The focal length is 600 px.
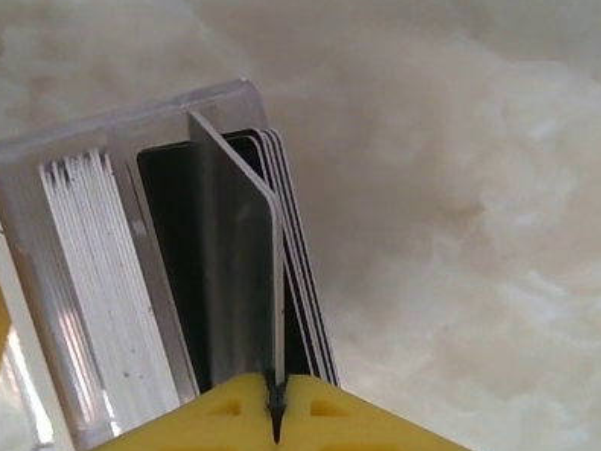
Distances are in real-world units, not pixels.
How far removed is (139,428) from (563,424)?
0.527ft

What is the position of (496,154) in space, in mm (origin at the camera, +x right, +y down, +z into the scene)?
(57, -21, 175)

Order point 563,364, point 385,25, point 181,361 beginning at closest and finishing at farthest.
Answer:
point 181,361 < point 385,25 < point 563,364

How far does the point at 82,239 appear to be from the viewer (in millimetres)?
119

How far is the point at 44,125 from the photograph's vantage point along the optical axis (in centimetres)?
18.4

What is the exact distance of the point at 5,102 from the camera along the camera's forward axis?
7.20 inches

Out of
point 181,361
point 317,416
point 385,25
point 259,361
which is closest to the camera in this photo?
point 317,416

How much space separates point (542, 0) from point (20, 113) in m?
0.16

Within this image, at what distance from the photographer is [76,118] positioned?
18.3 cm

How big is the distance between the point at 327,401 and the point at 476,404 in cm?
12.7

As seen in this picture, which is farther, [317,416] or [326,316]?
[326,316]

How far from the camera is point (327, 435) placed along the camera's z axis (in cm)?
7.4

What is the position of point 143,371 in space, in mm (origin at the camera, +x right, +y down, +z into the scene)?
(-33, 30, 126)

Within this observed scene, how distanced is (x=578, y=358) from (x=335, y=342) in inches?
2.91

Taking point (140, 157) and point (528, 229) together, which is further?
point (528, 229)

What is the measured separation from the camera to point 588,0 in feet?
0.53

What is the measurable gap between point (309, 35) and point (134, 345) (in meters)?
0.10

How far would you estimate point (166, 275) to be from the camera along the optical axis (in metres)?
0.12

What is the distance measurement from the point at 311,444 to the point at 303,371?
0.154ft

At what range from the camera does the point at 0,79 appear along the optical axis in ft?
0.59

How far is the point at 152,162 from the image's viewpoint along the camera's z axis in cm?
12.1

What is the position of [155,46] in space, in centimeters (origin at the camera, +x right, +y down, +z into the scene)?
(-4.4, -5.4, 17.5)
